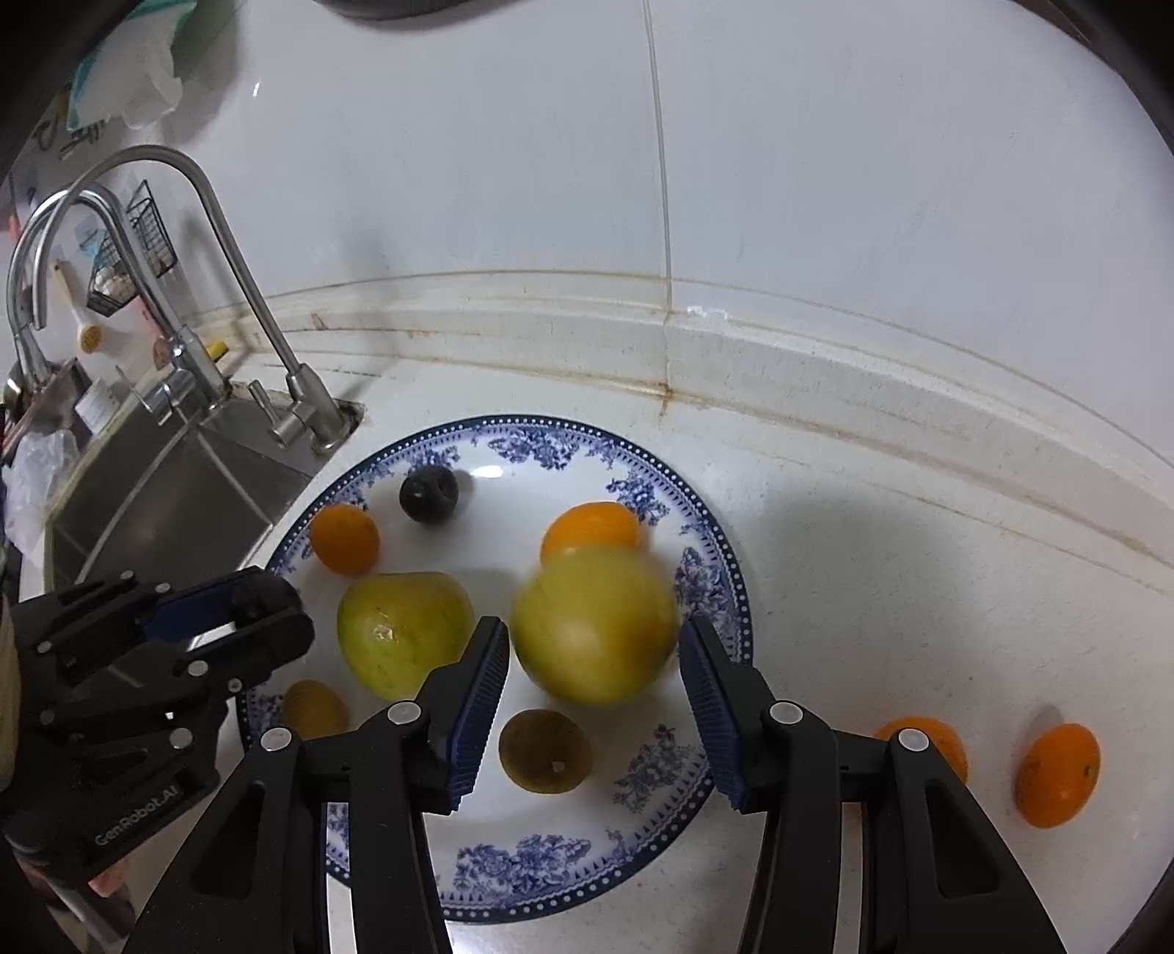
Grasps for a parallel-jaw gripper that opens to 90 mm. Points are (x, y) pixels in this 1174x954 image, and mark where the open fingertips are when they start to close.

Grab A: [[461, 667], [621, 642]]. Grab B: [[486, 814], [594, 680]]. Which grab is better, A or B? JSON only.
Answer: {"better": "B", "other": "misses"}

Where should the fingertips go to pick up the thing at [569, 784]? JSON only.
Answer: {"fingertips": [[511, 818], [586, 691]]}

